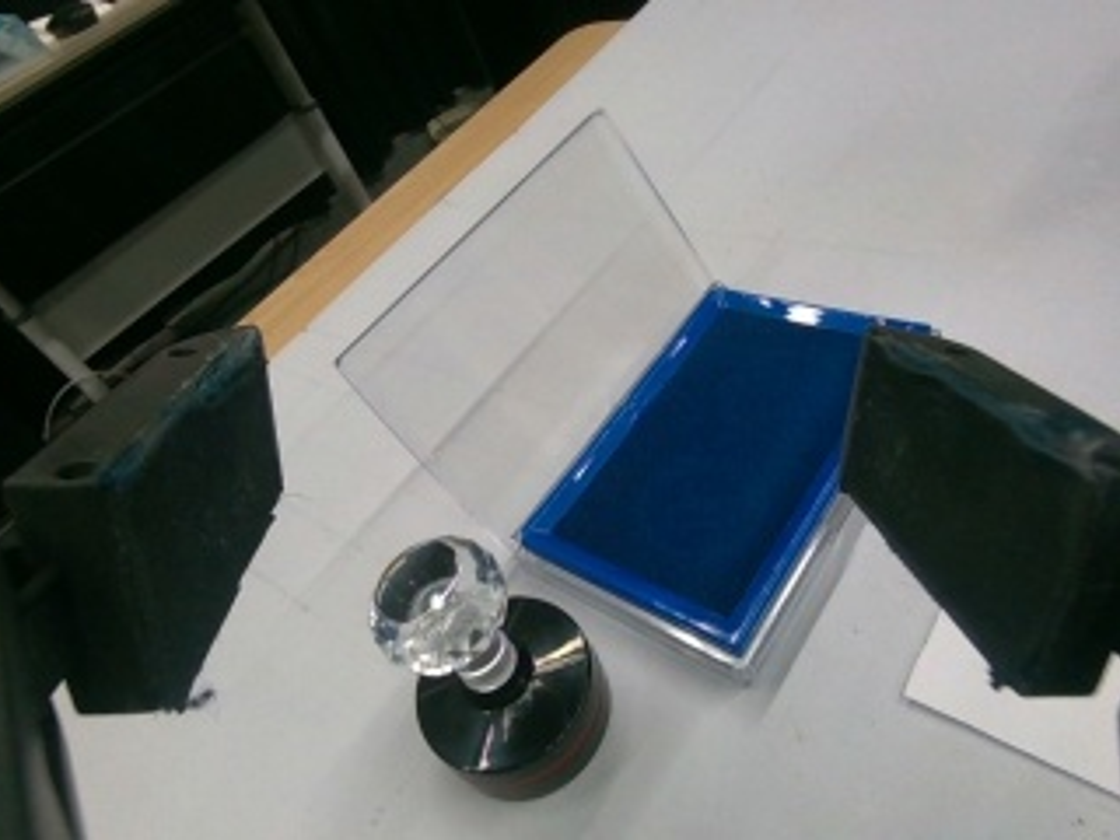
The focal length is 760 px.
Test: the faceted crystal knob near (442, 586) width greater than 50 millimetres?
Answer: No
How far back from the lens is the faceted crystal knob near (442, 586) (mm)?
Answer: 177
